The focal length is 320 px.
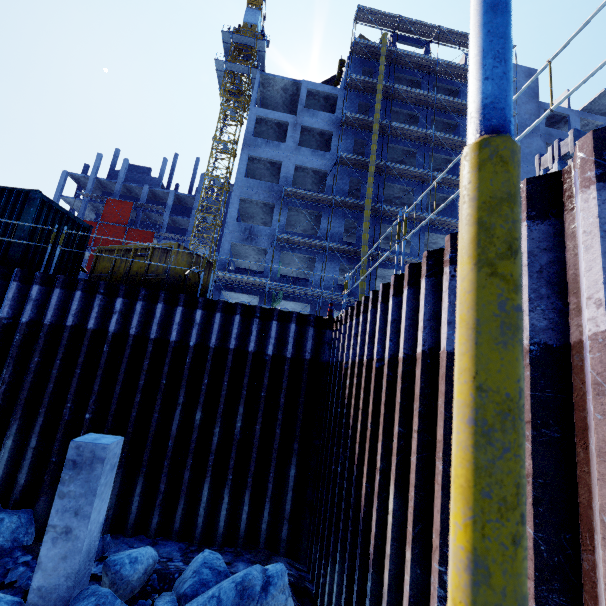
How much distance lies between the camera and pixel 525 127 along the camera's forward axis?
103 ft

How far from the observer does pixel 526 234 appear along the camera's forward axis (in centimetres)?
227

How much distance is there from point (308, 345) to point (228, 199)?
52.8 m

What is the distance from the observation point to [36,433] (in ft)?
24.5

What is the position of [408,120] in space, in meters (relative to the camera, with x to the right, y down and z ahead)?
(10.56, -18.23, 31.72)

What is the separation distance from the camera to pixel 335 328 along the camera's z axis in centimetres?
860

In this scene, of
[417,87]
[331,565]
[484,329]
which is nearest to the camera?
[484,329]

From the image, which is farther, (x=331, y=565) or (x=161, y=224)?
(x=161, y=224)

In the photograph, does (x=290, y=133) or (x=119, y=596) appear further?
(x=290, y=133)

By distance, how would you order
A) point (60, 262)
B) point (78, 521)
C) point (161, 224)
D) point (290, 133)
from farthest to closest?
1. point (161, 224)
2. point (290, 133)
3. point (60, 262)
4. point (78, 521)

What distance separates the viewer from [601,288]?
5.52 ft

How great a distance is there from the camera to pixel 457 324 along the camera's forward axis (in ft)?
1.74

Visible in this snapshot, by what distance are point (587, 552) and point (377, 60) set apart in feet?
126

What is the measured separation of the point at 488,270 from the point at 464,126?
37.6 metres

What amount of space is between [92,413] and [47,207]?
22.1ft

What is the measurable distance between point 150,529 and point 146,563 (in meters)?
1.96

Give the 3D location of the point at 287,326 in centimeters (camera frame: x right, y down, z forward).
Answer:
(-41, 64, 872)

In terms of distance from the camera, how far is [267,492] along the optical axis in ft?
25.5

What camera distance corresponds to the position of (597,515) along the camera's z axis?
62.1 inches

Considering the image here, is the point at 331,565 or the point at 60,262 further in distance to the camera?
the point at 60,262

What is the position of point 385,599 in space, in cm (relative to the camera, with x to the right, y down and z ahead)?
(91, 325, 350)

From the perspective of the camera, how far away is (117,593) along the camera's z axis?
206 inches

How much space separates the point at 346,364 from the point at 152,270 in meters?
6.65
